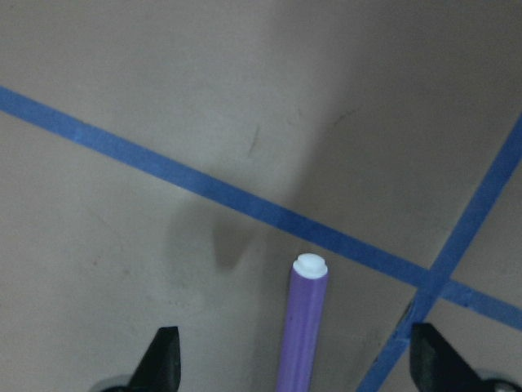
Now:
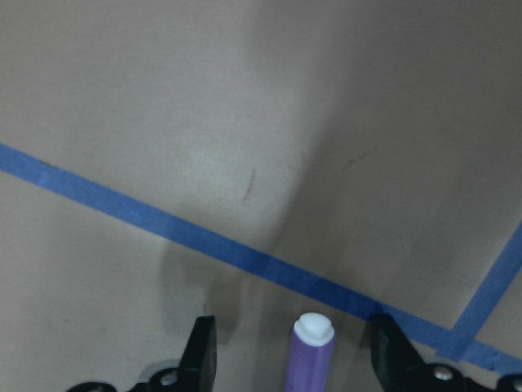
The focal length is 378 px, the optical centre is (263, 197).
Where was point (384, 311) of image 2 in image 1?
[371, 252]
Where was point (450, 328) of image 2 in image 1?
[429, 268]
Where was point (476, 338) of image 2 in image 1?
[452, 277]
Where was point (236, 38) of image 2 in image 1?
[244, 11]
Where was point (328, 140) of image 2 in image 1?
[321, 99]
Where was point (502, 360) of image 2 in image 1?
[475, 297]
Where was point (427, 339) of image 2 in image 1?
[409, 277]
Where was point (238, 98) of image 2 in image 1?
[245, 63]
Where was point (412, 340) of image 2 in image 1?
[395, 279]
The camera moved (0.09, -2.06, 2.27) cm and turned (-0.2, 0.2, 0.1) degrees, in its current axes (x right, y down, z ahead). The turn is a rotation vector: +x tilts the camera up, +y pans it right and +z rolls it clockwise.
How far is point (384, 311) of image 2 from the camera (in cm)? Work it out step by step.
Same point in image 1: (371, 252)
Lens distortion: small
With the camera's turn undone = (371, 252) rotated by (0.2, -0.2, -0.1) degrees = (370, 250)
Parallax in y = 250 - 311 = -61 px
Pixels from centre = 250 - 197 = 53 px
Depth = (focal length * move down - pixels from centre * move ahead) / parallax = (378 * (-2.06) - 53 * 2.27) / (-61) = (-778.68 - 120.31) / (-61) = -898.99 / (-61) = 14.7 cm
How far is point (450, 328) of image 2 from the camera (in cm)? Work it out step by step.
Same point in image 1: (429, 268)
Lens distortion: small
With the camera's turn undone = (429, 268) rotated by (0.2, -0.2, -0.1) degrees = (427, 266)
Parallax in y = 266 - 328 = -62 px
Pixels from centre = 266 - 197 = 69 px
Depth = (focal length * move down - pixels from centre * move ahead) / parallax = (378 * (-2.06) - 69 * 2.27) / (-62) = (-778.68 - 156.63) / (-62) = -935.31 / (-62) = 15.1 cm
